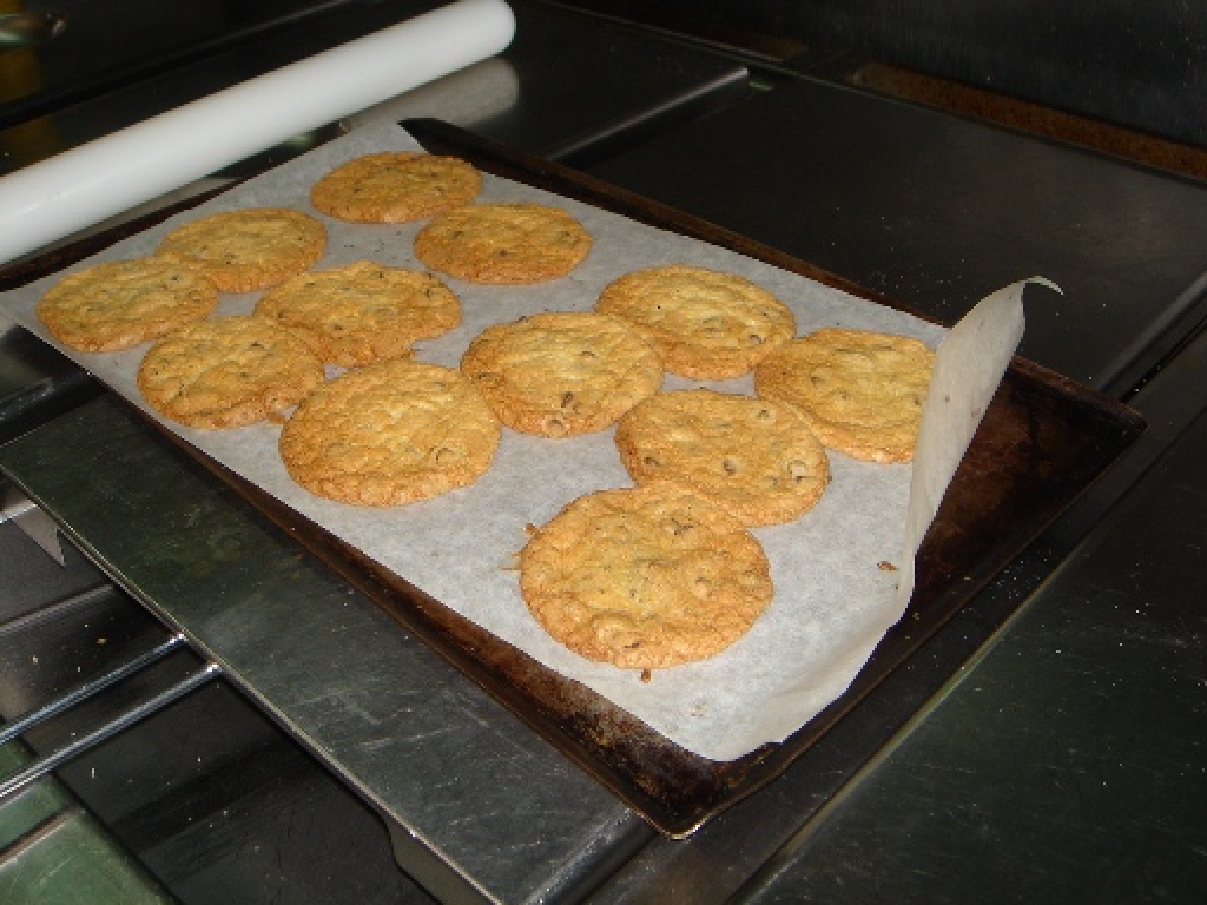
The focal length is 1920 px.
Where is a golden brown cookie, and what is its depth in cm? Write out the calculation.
Position in the image: (644, 576)
Edges: (522, 573), (769, 580)
Apparent size = sqrt((769 - 522)**2 + (580 - 573)**2) = 247 px
Real size ~ 9.4 cm
Depth = focal length * real size / apparent size = 1920 * 9.4 / 247 = 73.1 cm
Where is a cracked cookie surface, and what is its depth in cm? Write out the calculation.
Position in the image: (390, 434)
Edges: (279, 448), (498, 423)
Apparent size = sqrt((498 - 279)**2 + (448 - 423)**2) = 220 px
Real size ~ 9.2 cm
Depth = focal length * real size / apparent size = 1920 * 9.2 / 220 = 80.3 cm
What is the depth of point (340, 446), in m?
0.792
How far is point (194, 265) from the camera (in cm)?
91.1
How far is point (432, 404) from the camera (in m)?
0.820
